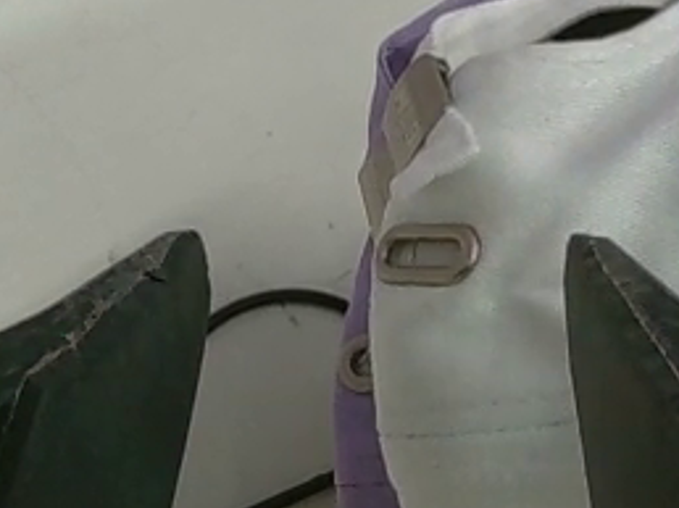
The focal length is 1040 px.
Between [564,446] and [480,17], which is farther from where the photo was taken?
[480,17]

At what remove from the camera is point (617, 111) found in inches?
7.21

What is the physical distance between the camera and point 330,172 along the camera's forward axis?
1.439 ft

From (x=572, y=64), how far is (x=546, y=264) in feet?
0.127

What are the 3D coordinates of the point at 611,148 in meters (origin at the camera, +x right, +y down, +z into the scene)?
(0.048, -0.019, 0.179)

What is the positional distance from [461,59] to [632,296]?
0.317ft

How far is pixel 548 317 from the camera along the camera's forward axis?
0.173m

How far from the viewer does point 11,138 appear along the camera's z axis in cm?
36.1

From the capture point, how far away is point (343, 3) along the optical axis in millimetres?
480

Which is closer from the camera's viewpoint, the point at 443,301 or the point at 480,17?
the point at 443,301

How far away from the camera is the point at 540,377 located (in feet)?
0.564

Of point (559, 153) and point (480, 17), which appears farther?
point (480, 17)

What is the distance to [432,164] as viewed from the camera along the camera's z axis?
0.605 ft

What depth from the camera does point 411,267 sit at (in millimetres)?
183

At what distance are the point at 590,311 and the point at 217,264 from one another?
0.275 metres

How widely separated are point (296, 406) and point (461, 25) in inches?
8.30

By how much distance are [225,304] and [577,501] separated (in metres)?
0.232

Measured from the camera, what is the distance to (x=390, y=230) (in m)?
0.187

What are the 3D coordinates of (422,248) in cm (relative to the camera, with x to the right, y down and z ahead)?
(1.5, -0.1, 18.3)

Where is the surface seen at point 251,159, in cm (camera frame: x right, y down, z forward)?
(-3.5, -3.8, 41.6)
